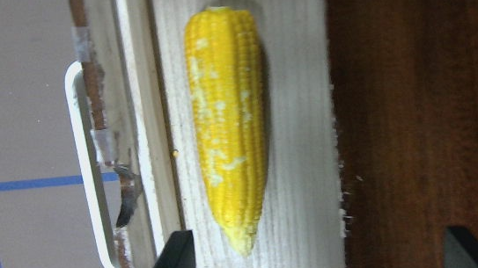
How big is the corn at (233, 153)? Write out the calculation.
Physical size: about 18.5 cm
Edges: (217, 8), (245, 256)
Size in pixels = sqrt((245 - 217)^2 + (256 - 8)^2) = 250 px
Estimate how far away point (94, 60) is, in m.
0.235
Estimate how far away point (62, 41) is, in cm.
42.2
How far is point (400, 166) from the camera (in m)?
0.231
